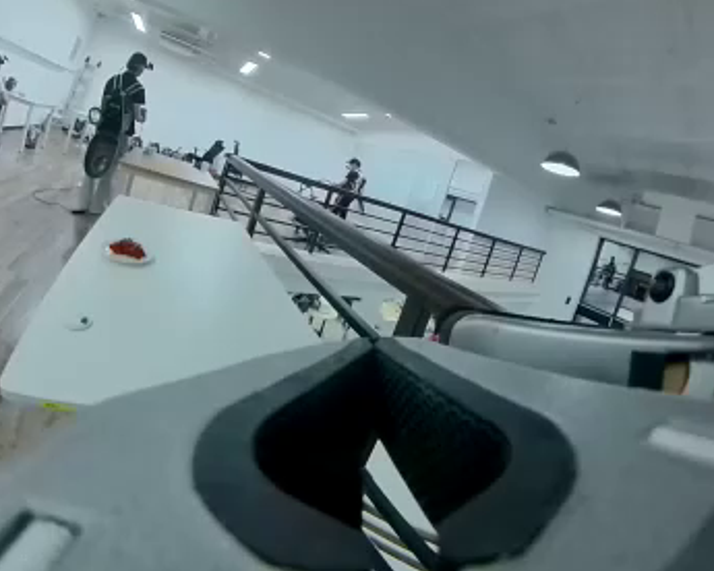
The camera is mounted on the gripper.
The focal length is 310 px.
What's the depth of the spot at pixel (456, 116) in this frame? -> 4.01 m
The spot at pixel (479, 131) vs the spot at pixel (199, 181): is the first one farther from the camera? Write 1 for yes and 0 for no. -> 1
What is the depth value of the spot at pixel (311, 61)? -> 2.76 m
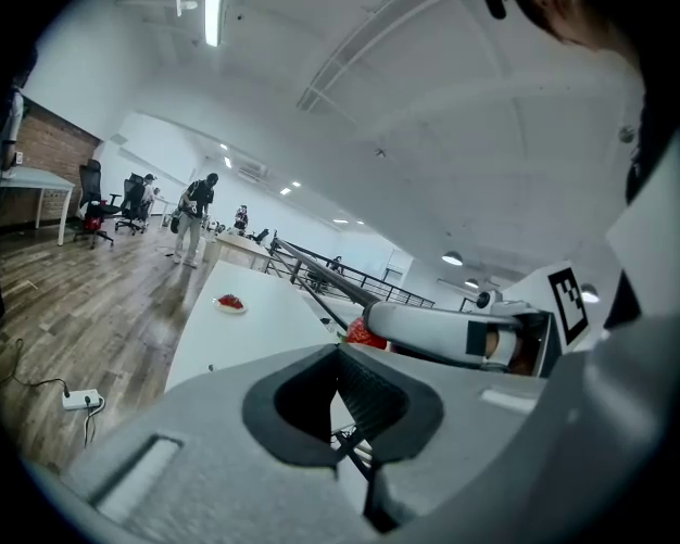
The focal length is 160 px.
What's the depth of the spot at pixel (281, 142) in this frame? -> 2.31 m
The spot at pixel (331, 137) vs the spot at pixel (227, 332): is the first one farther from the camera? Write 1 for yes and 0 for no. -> 1
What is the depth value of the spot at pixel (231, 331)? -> 0.48 m
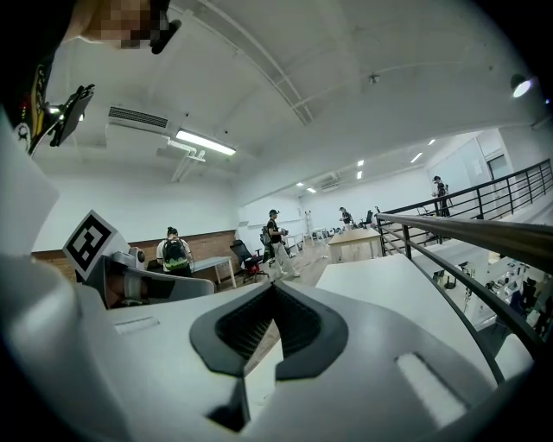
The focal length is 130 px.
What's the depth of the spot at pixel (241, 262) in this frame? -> 3.20 m
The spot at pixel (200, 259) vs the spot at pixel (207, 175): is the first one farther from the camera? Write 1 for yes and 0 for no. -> 0
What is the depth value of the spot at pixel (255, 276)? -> 3.16 m
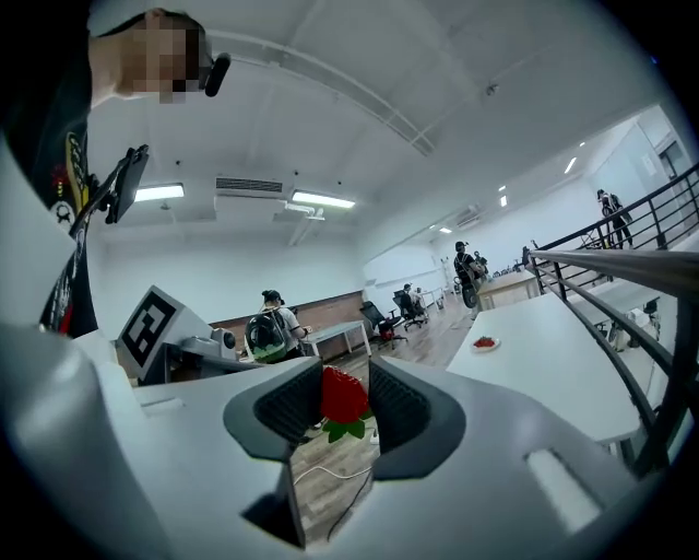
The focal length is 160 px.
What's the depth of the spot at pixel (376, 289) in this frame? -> 4.63 m
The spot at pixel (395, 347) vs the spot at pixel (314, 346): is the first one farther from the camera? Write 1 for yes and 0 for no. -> 1
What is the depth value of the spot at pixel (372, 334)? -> 4.27 m
